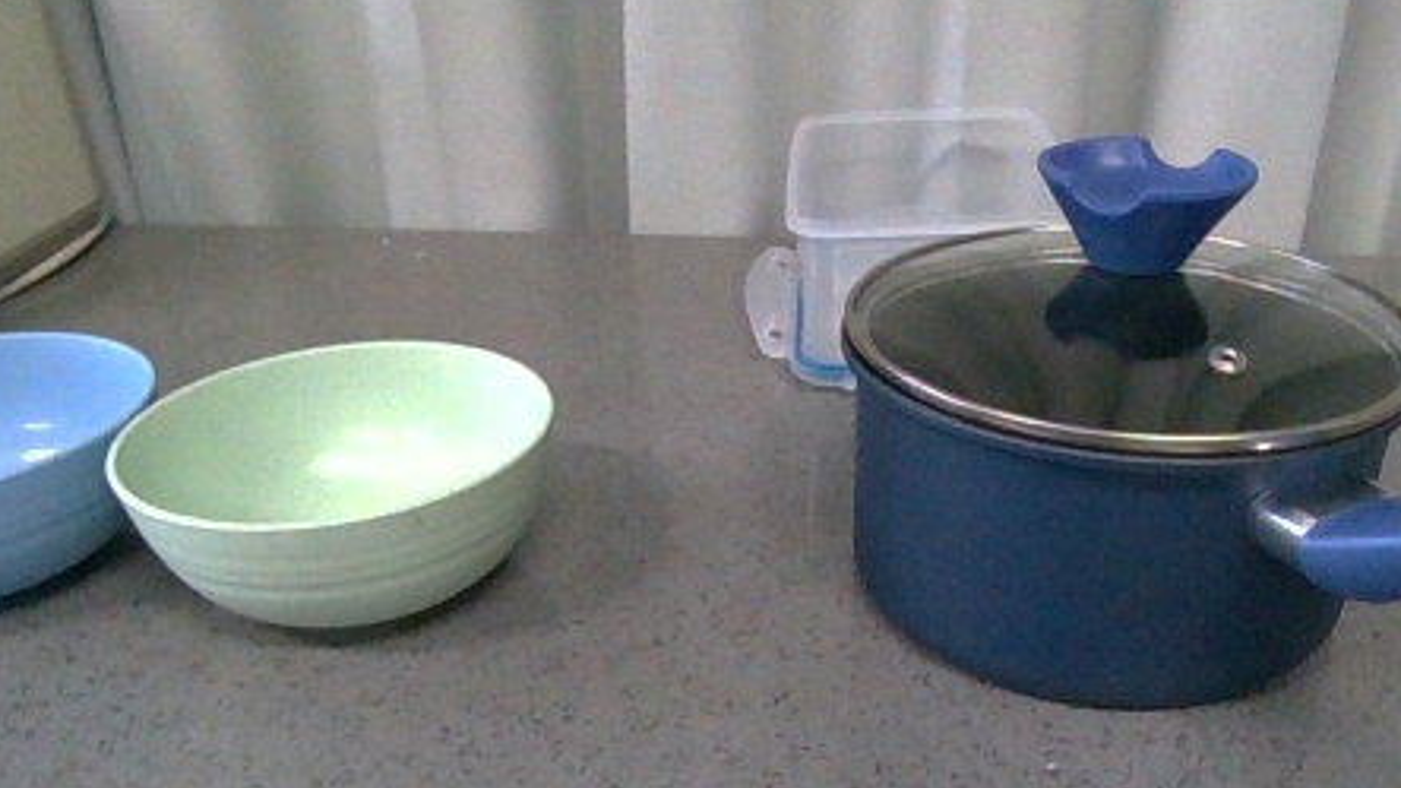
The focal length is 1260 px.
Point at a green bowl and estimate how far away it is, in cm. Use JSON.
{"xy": [317, 488], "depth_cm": 44.7}
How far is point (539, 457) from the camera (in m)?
0.39
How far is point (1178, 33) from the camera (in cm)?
67.9
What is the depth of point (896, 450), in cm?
35.8
